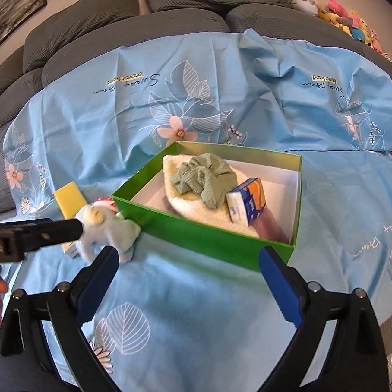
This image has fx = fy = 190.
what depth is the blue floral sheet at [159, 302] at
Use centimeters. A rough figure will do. About 20 cm from the camera.
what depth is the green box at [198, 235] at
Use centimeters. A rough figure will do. About 22 cm from the camera.
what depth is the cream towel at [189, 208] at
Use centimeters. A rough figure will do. About 24 cm from the camera.
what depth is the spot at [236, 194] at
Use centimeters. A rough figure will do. About 23 cm from the camera.
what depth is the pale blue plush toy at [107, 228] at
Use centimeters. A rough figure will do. About 23 cm from the camera.
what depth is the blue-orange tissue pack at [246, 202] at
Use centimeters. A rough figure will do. About 24 cm from the camera.
